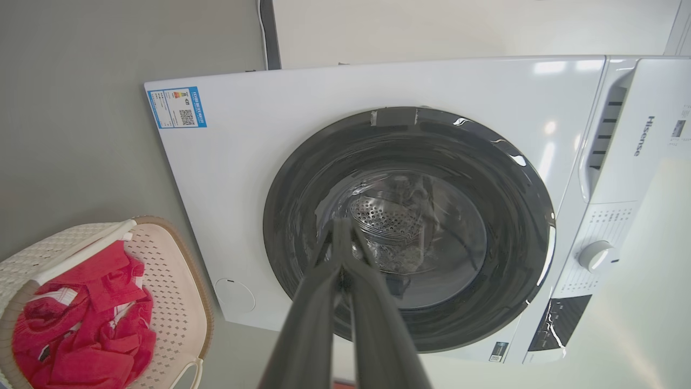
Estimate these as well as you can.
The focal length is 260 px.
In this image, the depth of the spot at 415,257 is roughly 48 cm.
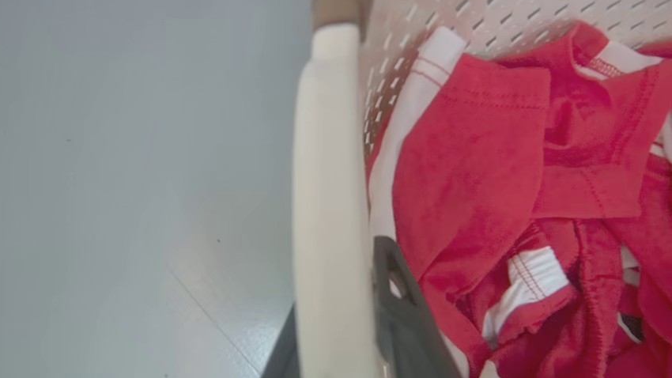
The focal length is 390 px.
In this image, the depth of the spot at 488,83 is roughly 14 cm.
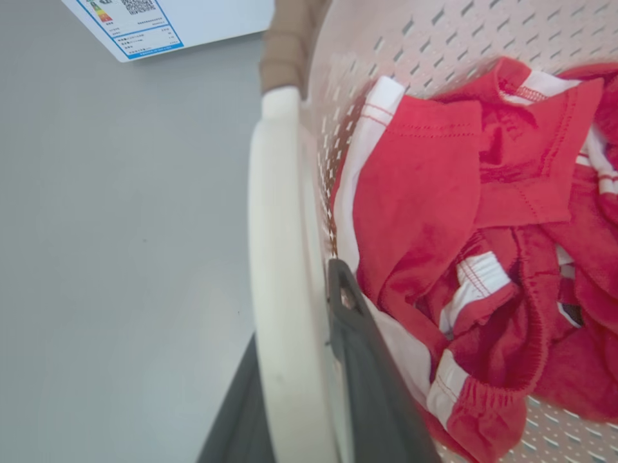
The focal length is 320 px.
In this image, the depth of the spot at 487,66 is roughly 14 cm.
